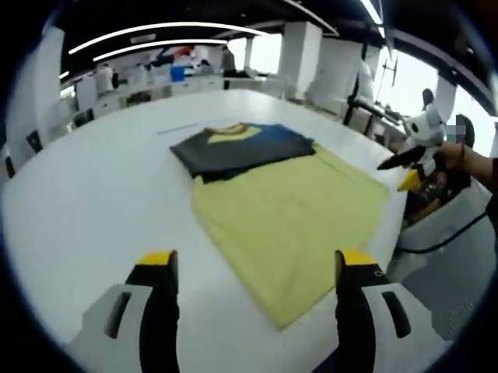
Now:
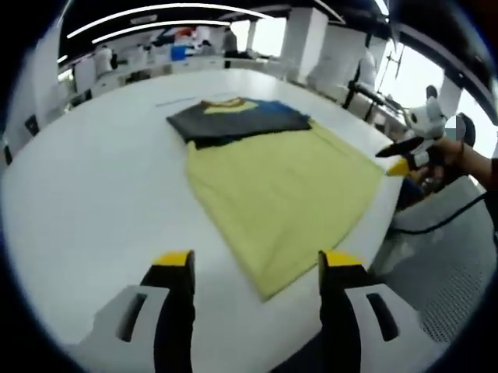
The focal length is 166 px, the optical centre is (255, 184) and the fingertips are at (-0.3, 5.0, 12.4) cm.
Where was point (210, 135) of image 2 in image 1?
[217, 169]
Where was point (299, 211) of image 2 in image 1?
[307, 244]
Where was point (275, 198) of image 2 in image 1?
[284, 233]
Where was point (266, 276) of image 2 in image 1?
[280, 307]
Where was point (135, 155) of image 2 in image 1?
[141, 188]
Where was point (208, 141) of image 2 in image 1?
[215, 174]
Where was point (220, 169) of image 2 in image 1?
[228, 204]
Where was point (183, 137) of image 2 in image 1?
[189, 171]
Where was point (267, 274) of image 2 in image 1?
[281, 305]
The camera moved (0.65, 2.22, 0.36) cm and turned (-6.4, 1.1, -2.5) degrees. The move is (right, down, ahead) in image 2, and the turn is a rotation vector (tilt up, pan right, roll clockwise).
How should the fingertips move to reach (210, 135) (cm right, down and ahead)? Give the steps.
In image 1: (217, 169)
Lens distortion: too large to triangulate
Estimated depth: about 26.5 cm
Right of the camera: about -7.6 cm
Down from the camera: about -8.3 cm
From the fingertips = (right, down, depth) - fingertips = (-7.6, -8.3, 26.5) - (-0.3, 5.0, 12.4) = (-7.3, -13.3, 14.1) cm
Between the fingers? no
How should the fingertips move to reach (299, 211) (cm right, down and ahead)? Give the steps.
In image 1: (307, 244)
Lens distortion: too large to triangulate
Estimated depth: about 20.1 cm
Right of the camera: about 5.5 cm
Down from the camera: about 3.4 cm
From the fingertips = (right, down, depth) - fingertips = (5.5, 3.4, 20.1) - (-0.3, 5.0, 12.4) = (5.8, -1.6, 7.7) cm
Between the fingers? no
